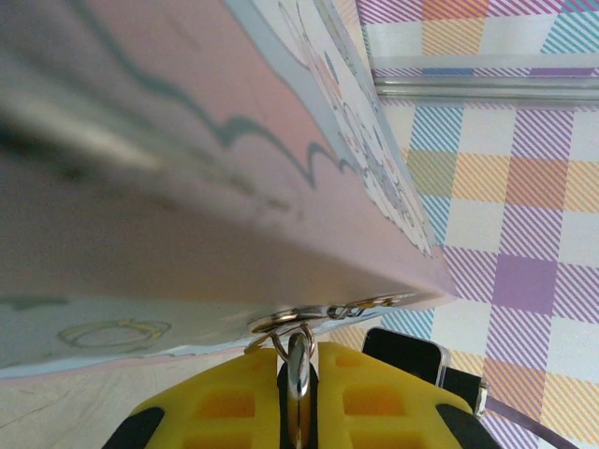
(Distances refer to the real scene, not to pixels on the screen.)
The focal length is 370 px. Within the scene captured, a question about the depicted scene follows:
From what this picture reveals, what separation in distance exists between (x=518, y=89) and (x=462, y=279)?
34.9 cm

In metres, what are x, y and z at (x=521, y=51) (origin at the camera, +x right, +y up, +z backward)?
(0.363, 0.277, -0.579)

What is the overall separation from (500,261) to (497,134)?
0.762ft

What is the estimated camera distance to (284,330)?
8.9 centimetres

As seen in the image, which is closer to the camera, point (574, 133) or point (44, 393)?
point (44, 393)

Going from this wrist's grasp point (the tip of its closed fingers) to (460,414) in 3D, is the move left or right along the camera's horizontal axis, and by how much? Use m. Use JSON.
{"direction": "right", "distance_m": 0.026}

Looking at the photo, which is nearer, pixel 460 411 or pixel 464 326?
pixel 460 411

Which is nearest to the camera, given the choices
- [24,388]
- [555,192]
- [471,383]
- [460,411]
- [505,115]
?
[460,411]

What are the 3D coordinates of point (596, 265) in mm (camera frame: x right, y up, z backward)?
(483, -63, -580)

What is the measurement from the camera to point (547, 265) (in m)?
0.601

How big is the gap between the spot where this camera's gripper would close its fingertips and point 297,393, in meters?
0.026

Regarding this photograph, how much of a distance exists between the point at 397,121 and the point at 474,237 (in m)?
0.267

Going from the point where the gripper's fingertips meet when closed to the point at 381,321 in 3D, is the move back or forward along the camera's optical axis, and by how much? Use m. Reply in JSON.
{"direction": "forward", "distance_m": 0.574}

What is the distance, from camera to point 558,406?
0.562m

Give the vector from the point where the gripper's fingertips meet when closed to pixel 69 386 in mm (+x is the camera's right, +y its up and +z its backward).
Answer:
(-98, -34, -64)

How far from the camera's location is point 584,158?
0.613 m

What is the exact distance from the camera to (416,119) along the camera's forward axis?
71.7 cm

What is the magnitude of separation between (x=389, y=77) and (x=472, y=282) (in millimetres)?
414

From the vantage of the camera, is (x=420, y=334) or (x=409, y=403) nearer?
(x=409, y=403)

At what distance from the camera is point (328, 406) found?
6.2 cm

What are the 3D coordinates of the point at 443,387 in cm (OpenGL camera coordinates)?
(7.5, -8.2, -18.4)

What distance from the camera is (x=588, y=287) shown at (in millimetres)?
579

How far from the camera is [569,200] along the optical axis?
609mm

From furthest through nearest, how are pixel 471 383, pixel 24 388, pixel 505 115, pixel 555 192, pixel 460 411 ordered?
pixel 505 115
pixel 555 192
pixel 471 383
pixel 24 388
pixel 460 411

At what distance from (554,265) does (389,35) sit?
0.465 m

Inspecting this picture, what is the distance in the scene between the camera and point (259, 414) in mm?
60

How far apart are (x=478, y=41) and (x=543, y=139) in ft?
0.696
